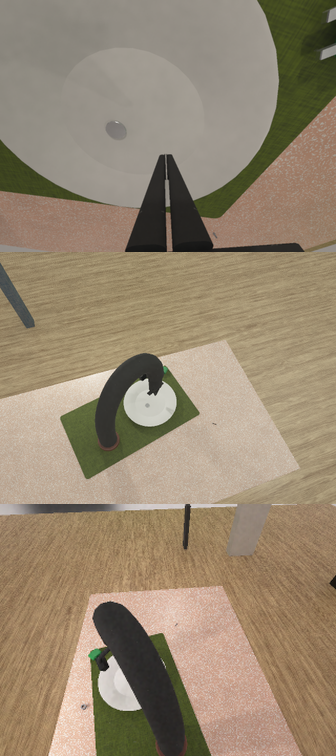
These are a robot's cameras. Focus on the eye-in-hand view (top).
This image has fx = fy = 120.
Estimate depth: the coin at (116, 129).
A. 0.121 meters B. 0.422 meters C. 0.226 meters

A. 0.121 meters

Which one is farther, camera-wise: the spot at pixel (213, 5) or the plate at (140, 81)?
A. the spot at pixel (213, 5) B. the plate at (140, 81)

B. the plate at (140, 81)

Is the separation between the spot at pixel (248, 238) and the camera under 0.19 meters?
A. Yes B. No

B. No

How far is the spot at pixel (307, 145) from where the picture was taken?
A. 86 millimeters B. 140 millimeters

B. 140 millimeters

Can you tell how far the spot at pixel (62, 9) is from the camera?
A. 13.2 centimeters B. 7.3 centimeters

B. 7.3 centimeters

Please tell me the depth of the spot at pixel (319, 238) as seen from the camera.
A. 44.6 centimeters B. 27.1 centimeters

B. 27.1 centimeters

